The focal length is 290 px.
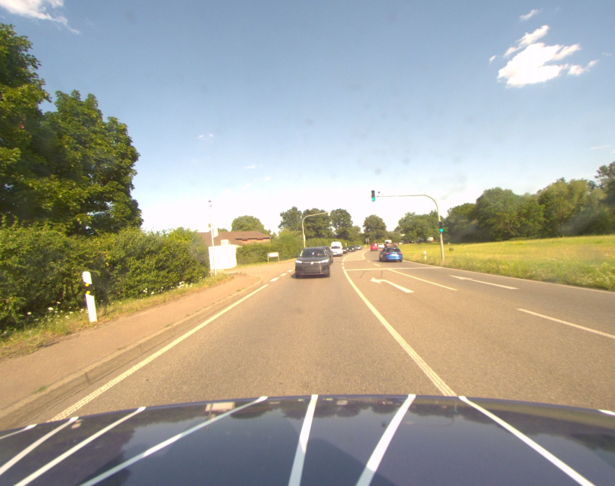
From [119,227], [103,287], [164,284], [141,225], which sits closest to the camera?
[103,287]

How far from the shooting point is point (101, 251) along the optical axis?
8.46 meters

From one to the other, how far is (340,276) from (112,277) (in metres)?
10.7

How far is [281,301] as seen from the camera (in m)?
9.05

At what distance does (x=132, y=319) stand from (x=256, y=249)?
3082 cm

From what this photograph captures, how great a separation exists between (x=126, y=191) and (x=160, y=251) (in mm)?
6016

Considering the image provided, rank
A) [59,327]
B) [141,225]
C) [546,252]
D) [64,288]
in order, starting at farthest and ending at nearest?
[546,252] > [141,225] > [64,288] > [59,327]

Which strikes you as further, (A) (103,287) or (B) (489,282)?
(B) (489,282)

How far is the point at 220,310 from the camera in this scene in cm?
787

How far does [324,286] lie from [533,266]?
988cm

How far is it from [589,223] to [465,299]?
69.5 m

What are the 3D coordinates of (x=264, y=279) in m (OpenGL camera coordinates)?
(-2.44, -2.09, -16.33)

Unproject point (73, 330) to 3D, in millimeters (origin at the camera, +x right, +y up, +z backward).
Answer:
(-4750, -1777, -5922)

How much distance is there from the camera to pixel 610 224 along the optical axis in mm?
50124

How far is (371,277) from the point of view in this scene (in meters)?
15.2

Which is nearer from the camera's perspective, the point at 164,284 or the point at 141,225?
the point at 164,284

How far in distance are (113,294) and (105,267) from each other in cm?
90

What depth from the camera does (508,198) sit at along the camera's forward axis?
78330 mm

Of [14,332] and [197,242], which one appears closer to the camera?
[14,332]

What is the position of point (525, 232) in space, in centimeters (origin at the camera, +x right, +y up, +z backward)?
(6031, 269, -7786)

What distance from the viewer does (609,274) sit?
9.27 m

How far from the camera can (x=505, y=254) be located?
66.5ft

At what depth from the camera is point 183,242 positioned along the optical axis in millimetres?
14349
